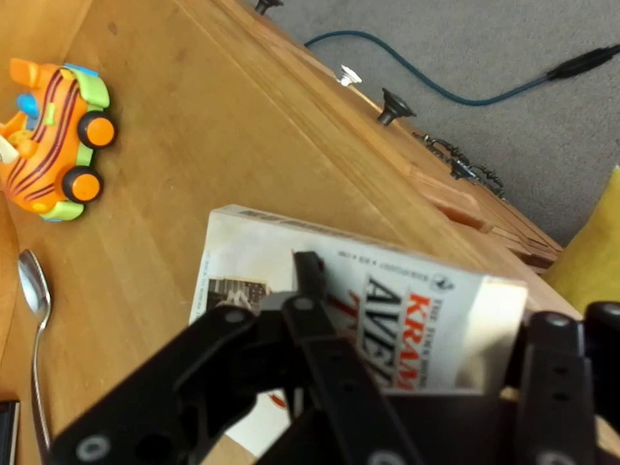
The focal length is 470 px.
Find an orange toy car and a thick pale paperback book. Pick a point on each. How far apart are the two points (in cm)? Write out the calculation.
Orange toy car: pixel (45, 143), depth ~ 34.7 cm
Thick pale paperback book: pixel (427, 315), depth ~ 13.0 cm
Difference across the image ~ 22.4 cm
Depth difference = 34.7 - 13.0 = 21.7 cm
Distance = sqrt(difference across the image**2 + depth difference**2) = sqrt(22.4**2 + 21.7**2) = 31.2 cm
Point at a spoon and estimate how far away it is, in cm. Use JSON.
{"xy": [33, 281], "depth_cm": 40.6}
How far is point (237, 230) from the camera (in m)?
0.21
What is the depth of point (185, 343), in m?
0.11
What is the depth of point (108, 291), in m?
0.35
